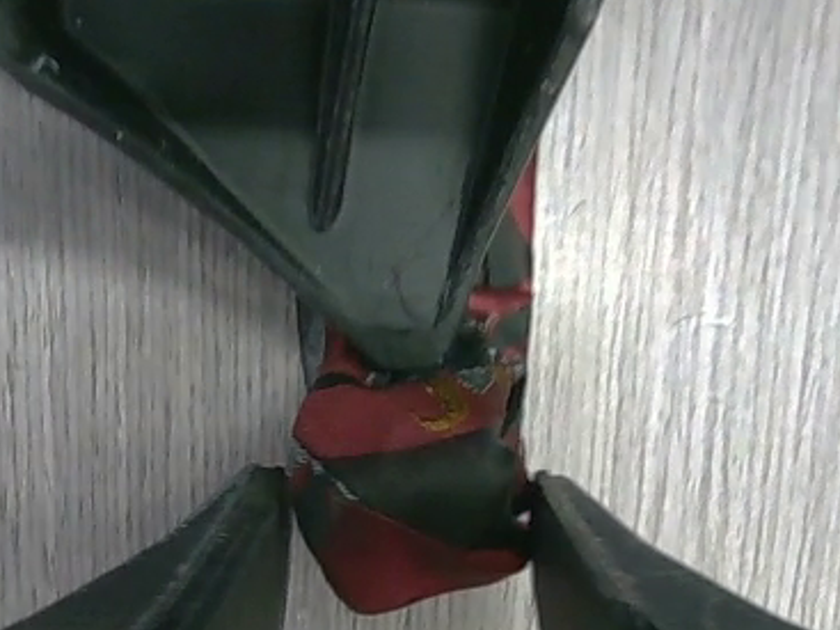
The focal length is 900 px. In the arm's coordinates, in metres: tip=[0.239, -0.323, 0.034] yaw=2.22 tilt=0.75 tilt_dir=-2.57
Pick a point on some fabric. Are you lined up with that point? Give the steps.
Fabric: at (408, 479)
Going straight down, the gripper lands at: (407, 493)
Error right in the picture ≈ -0.001 m
Error up in the picture ≈ 0.006 m
Picture right, in the arm's axes = (cos(yaw), sin(yaw)) = (cos(2.22), sin(2.22)) = (-0.605, 0.797)
Picture up, in the arm's axes = (-sin(yaw), cos(yaw)) = (-0.797, -0.605)
Move = error right × picture right + error up × picture up = -0.001 × (-0.605, 0.797) + 0.006 × (-0.797, -0.605) = (-0.004, -0.004) m
New position = tip + move = (0.239, -0.323) + (-0.004, -0.004) = (0.235, -0.327) m
Length of the move = √((-0.004)² + (-0.004)²) = 0.006 m
Lined up (within 0.02 m)? 0.006 < 0.02, so yes
